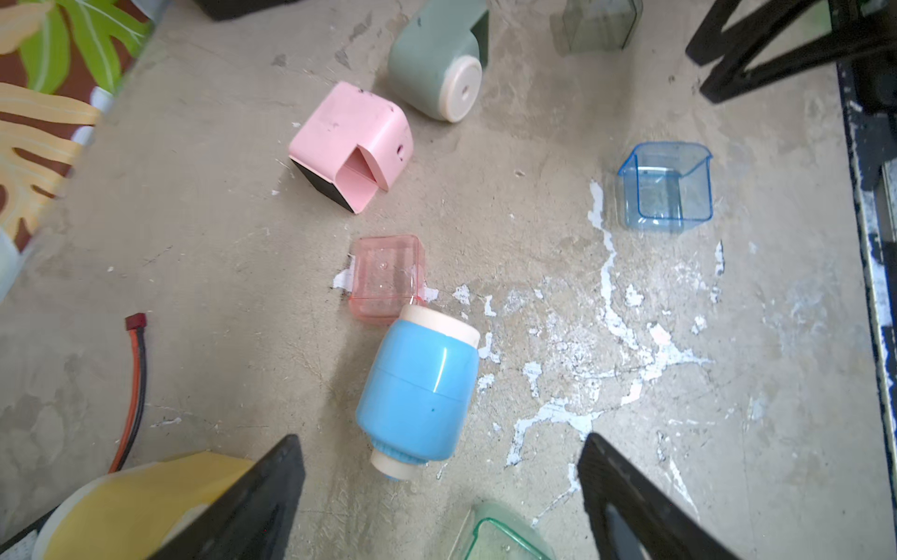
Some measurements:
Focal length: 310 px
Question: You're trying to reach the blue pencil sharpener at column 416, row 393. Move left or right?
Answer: left

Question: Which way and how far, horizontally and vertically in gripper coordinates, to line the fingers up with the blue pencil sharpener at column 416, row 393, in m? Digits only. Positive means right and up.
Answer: [-0.01, -0.03]

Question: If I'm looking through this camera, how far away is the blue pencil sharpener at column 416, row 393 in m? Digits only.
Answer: 0.15

